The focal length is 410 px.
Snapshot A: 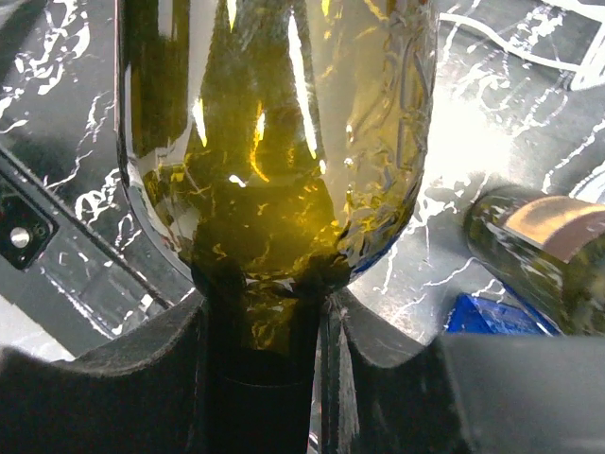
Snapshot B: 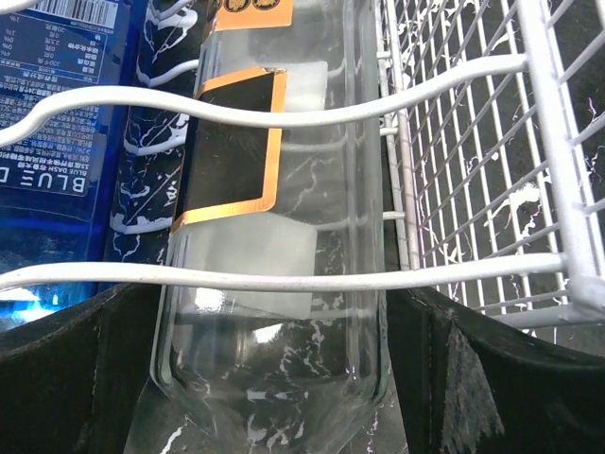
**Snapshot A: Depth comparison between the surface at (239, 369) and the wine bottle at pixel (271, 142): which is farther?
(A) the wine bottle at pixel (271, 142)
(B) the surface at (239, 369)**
B

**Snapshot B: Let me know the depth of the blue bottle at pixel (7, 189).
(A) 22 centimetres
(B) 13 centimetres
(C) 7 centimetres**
B

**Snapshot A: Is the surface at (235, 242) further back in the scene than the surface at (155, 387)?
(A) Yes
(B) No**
A

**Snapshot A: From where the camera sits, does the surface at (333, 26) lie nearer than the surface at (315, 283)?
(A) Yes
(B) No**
A

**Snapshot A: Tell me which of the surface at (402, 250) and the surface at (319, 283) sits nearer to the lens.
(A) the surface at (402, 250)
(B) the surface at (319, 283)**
B

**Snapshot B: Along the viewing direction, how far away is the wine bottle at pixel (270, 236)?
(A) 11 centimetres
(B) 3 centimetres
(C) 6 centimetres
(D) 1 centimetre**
A

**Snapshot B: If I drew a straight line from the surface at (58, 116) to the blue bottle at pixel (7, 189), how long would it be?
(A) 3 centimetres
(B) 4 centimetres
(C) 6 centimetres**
A

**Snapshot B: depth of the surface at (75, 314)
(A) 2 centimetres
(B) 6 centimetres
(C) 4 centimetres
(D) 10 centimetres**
D

